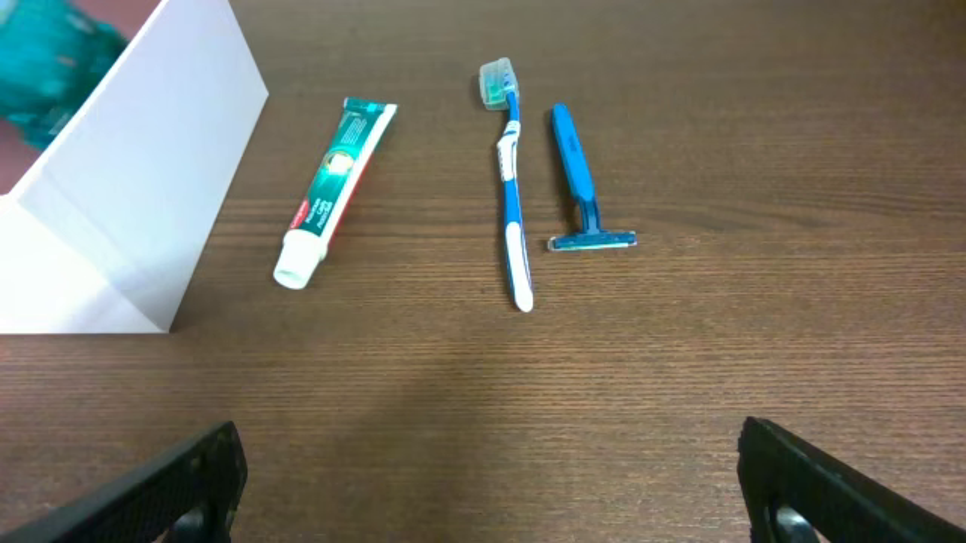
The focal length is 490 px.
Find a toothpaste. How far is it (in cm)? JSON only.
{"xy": [367, 115], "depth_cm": 30.9}
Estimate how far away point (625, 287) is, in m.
0.241
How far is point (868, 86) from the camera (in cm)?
32.7
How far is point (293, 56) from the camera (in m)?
0.376
